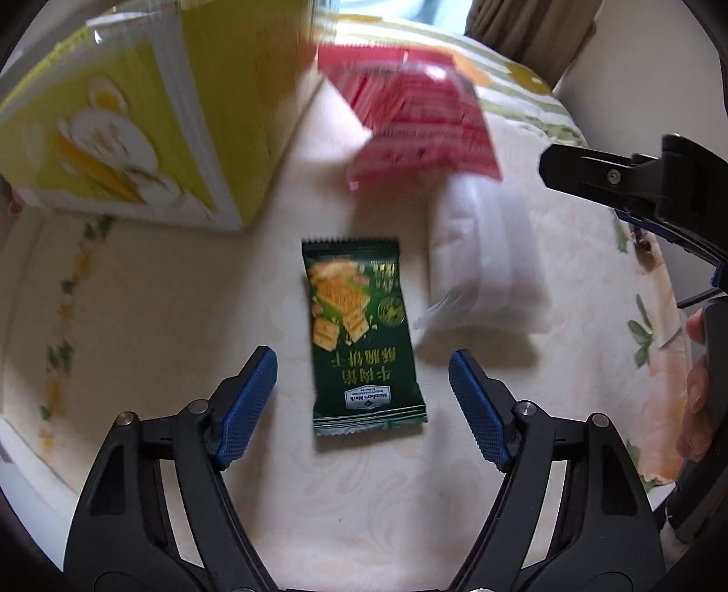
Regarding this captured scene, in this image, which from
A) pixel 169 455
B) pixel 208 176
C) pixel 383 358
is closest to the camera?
pixel 169 455

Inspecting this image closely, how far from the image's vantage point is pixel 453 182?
0.153 metres

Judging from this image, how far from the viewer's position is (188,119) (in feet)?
0.248

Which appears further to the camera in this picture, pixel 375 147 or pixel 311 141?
pixel 311 141

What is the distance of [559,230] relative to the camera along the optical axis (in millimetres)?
179

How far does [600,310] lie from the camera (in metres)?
0.163

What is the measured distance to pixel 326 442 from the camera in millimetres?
119

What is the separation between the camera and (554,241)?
174 millimetres

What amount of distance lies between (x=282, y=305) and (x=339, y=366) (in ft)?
0.143

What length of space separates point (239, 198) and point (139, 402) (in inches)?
4.99

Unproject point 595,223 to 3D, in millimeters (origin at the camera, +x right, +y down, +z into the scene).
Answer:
(223, -56, 198)

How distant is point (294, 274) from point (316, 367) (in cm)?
5.1

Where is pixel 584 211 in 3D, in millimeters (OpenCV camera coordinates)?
(211, -67, 201)

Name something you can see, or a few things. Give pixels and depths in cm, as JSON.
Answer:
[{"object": "dark green cracker packet", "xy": [360, 333], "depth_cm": 13.6}]

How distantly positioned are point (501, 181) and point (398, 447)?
16.8 centimetres

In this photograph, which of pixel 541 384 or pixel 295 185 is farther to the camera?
pixel 295 185

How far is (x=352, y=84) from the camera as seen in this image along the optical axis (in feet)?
0.487

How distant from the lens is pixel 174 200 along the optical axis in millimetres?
125
